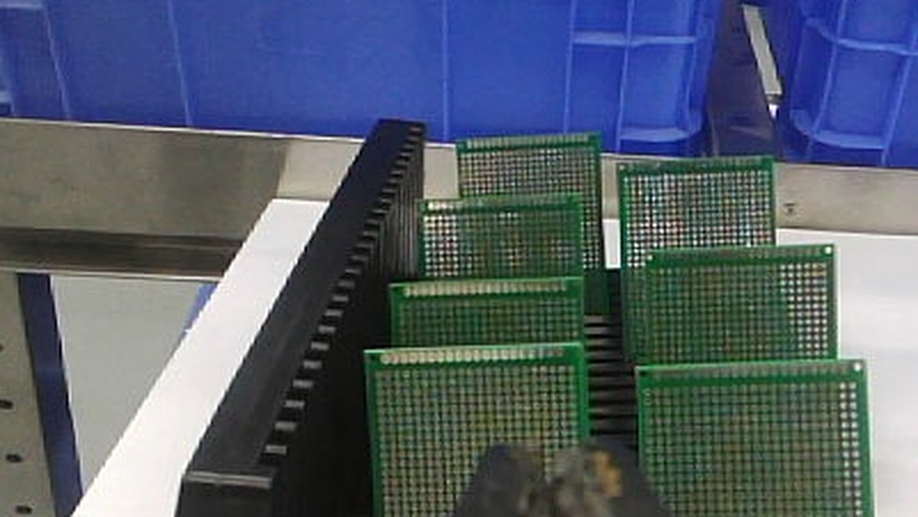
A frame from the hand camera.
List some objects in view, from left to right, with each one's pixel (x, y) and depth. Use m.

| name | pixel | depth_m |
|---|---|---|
| green circuit board | [442, 312] | 0.344 |
| green circuit board | [495, 236] | 0.407 |
| green circuit board | [701, 202] | 0.428 |
| green circuit board | [774, 303] | 0.354 |

